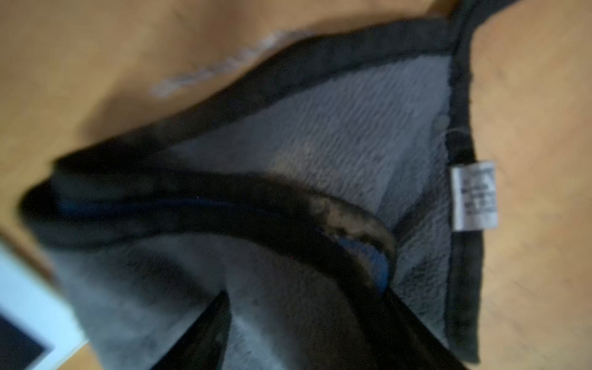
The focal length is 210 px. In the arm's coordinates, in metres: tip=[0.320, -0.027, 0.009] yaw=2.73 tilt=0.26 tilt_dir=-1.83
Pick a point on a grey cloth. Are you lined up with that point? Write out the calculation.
Grey cloth: pixel (352, 137)
Going straight down, the gripper lands at: (299, 297)
Error right in the image ≈ 0.020 m
Error up in the image ≈ 0.069 m
Image right, in the arm's axes = (cos(yaw), sin(yaw)) = (cos(2.73), sin(2.73)) = (-0.916, 0.400)
Image up, in the arm's axes = (-sin(yaw), cos(yaw)) = (-0.400, -0.916)
Move = error right × image right + error up × image up = 0.020 × (-0.916, 0.400) + 0.069 × (-0.400, -0.916) = (-0.046, -0.055) m
New position = tip + move = (0.320, -0.027) + (-0.046, -0.055) = (0.274, -0.082) m
Distance to move = √((-0.046)² + (-0.055)²) = 0.072 m
Lined up (within 0.02 m)? 0.072 ≥ 0.02, so no
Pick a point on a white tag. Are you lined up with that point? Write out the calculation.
White tag: pixel (471, 178)
Going straight down, the gripper lands at: (299, 297)
Error right in the image ≈ 0.066 m
Error up in the image ≈ 0.055 m
Image right, in the arm's axes = (cos(yaw), sin(yaw)) = (cos(2.73), sin(2.73)) = (-0.916, 0.400)
Image up, in the arm's axes = (-sin(yaw), cos(yaw)) = (-0.400, -0.916)
Move = error right × image right + error up × image up = 0.066 × (-0.916, 0.400) + 0.055 × (-0.400, -0.916) = (-0.082, -0.024) m
New position = tip + move = (0.320, -0.027) + (-0.082, -0.024) = (0.238, -0.051) m
Distance to move = √((-0.082)² + (-0.024)²) = 0.085 m
Lined up (within 0.02 m)? 0.085 ≥ 0.02, so no
